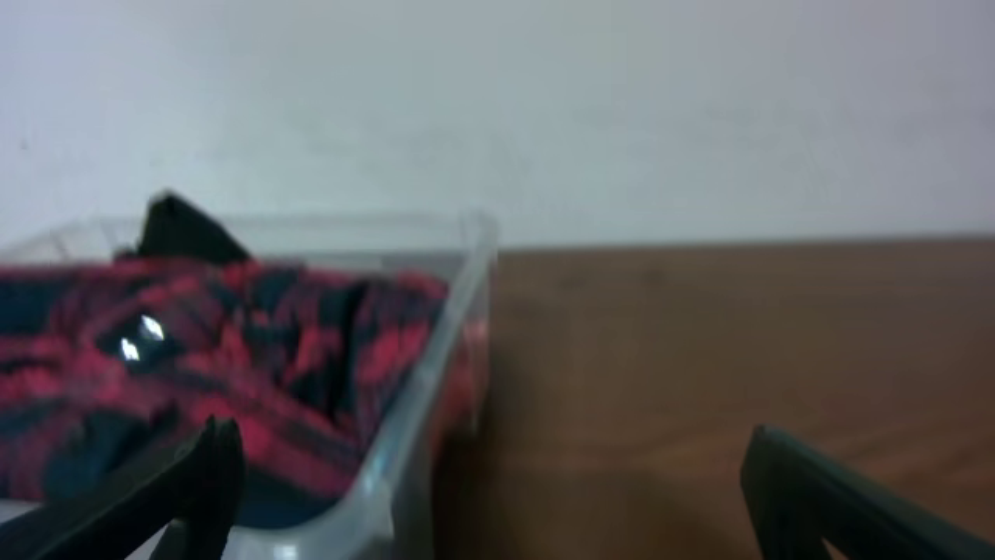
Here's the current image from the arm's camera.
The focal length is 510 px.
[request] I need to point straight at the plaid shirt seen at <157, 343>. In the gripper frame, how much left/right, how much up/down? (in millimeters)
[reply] left by 168, then down by 62
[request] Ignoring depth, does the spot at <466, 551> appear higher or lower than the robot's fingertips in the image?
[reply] lower
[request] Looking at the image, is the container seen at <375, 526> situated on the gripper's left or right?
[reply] left
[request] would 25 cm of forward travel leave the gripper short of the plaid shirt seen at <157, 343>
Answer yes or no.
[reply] no
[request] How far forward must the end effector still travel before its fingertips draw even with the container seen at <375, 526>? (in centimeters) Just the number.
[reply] 3.1
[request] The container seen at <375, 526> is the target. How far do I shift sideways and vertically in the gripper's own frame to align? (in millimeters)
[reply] left by 34, then down by 56
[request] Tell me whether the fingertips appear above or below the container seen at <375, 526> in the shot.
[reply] above
